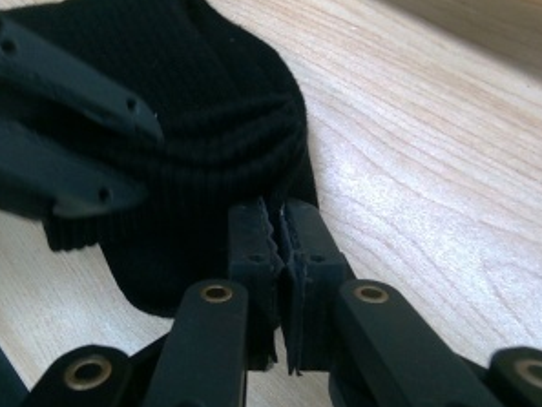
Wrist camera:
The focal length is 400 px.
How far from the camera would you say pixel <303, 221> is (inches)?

3.3 inches

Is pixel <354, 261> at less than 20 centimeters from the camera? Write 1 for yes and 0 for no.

1

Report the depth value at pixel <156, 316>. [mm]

131 millimeters

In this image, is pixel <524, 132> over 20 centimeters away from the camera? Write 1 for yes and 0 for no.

0

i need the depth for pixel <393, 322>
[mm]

58 millimeters

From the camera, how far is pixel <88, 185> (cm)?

7.5 centimeters

